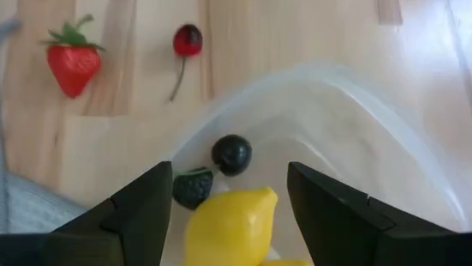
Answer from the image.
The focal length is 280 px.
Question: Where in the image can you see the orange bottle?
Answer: Not in the image.

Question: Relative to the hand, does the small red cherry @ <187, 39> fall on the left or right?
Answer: Left.

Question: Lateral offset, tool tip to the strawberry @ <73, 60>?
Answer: Left: 94 mm.

